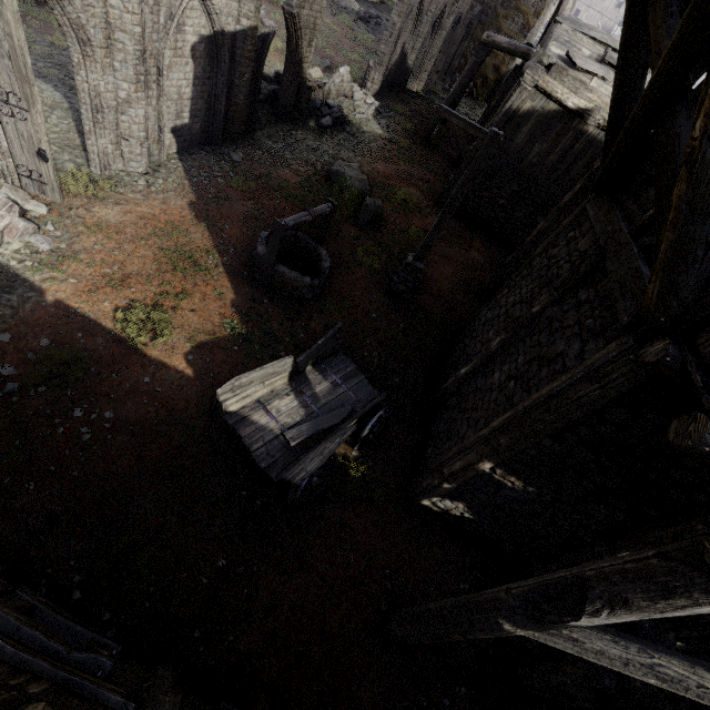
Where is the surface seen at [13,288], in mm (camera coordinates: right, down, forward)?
(-6599, -1277, 6867)

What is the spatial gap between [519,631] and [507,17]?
1494 inches

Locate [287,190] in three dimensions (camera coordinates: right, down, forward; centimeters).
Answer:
(-228, -559, 1205)

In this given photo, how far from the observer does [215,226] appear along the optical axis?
9773 mm

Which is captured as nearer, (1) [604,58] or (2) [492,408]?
(2) [492,408]

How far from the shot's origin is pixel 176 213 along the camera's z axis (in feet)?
31.5

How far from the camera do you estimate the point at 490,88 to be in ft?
97.1

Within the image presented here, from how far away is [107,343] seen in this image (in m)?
6.93

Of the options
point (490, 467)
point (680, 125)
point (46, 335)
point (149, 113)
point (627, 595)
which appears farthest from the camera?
point (149, 113)

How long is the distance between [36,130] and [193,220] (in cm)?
335

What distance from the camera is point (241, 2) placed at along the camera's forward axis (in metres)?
9.83

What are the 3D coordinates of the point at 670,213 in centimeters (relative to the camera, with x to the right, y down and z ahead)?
(288, -129, 324)

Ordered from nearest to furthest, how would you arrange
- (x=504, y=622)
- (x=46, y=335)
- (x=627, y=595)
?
(x=627, y=595) < (x=504, y=622) < (x=46, y=335)

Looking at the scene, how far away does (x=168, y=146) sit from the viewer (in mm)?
10828

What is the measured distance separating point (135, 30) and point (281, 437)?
9506 millimetres

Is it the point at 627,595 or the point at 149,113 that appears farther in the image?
the point at 149,113

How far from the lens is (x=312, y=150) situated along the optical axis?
1409cm

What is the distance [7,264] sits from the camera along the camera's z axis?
23.3 feet

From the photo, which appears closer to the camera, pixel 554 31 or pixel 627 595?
pixel 627 595

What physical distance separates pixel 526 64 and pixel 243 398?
616 inches

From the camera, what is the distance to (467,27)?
2702cm

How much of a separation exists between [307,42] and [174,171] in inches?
295

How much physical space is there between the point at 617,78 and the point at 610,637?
319 inches
